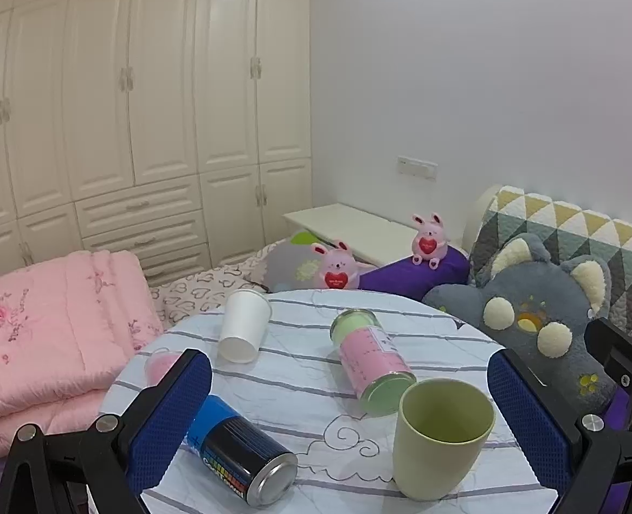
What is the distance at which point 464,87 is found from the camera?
1.137 m

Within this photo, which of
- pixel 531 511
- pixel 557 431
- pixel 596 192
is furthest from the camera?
pixel 596 192

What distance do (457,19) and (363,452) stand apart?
1.496 meters

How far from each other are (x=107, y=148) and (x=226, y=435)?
183.8cm

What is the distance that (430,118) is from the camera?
4.389 feet

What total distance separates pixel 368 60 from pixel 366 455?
5.840ft

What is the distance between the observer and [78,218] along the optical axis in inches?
60.89

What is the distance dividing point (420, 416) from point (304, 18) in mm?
2359

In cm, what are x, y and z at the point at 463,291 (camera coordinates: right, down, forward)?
(42.6, 10.0, 89.8)

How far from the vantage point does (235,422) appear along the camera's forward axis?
272mm

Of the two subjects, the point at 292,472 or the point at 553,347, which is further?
the point at 553,347

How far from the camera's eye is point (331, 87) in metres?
1.860

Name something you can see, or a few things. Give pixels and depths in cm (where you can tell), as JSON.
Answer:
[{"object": "pink-and-green can", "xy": [372, 360], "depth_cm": 34.2}, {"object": "white paper cup", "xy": [245, 324], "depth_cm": 42.8}, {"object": "dark blue can", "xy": [246, 457], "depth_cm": 23.6}, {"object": "folded pink quilt", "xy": [30, 349]}, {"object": "pale green cup", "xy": [439, 438]}, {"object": "grey plush", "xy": [534, 322], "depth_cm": 71.7}]

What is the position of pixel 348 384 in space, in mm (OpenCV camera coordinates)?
(38, 157, 389)

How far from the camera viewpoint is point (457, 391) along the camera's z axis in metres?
0.254

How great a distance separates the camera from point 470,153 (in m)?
1.213

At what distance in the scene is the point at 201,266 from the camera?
2066mm

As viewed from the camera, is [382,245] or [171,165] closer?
[382,245]
